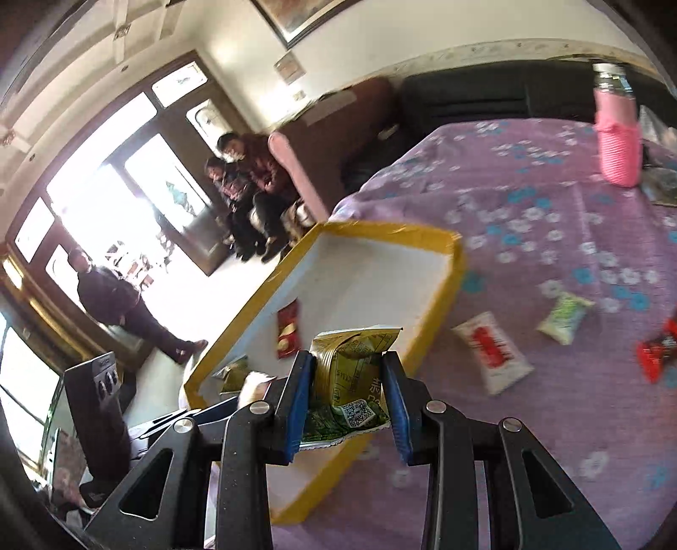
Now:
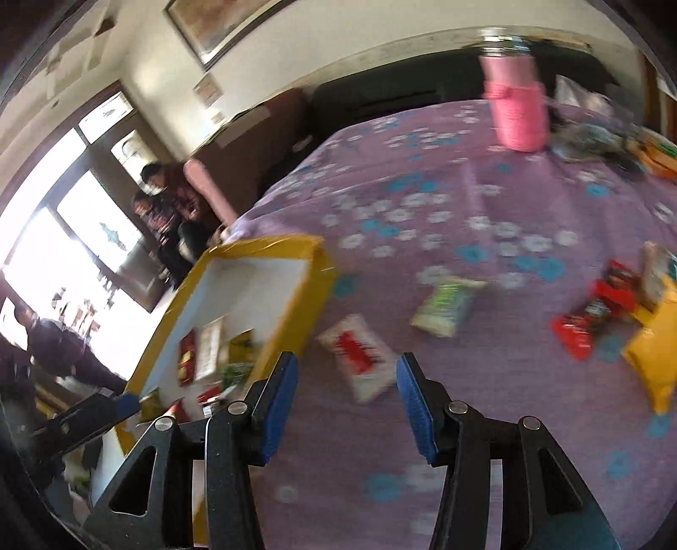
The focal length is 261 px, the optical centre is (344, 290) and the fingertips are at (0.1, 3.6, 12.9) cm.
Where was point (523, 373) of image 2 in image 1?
[611, 386]
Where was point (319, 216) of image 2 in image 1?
[441, 212]
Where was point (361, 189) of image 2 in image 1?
[482, 193]
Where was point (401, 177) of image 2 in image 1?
[518, 188]
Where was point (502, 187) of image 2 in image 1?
[604, 217]
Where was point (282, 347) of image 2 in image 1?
[425, 333]
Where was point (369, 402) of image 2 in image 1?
[498, 395]
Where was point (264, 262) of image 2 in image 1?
[384, 246]
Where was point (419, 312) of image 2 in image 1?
[545, 319]
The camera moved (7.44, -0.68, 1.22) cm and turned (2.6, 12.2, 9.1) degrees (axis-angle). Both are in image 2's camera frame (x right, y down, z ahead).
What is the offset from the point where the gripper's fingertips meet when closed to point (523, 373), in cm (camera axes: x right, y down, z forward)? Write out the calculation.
Match in image 1: (611, 386)
Lens distortion: too large to triangulate
Estimated depth ≈ 13.8 cm
Right of the camera ≈ 11.9 cm
Down from the camera ≈ 5.5 cm
From the fingertips = (right, down, depth) − fingertips = (11.9, 5.5, 13.8) − (0.1, 3.6, 12.9) = (11.8, 1.9, 0.9) cm
Is that point where the fingertips would close? no
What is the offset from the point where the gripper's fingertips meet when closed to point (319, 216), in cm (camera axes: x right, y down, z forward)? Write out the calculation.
Match in image 1: (441, 212)
Lens distortion: too large to triangulate
Estimated depth ≈ 33.1 cm
Right of the camera ≈ -3.3 cm
Down from the camera ≈ -9.7 cm
From the fingertips = (right, down, depth) − fingertips = (-3.3, -9.7, 33.1) − (0.1, 3.6, 12.9) = (-3.4, -13.3, 20.2) cm
Is that point where the fingertips would close? no
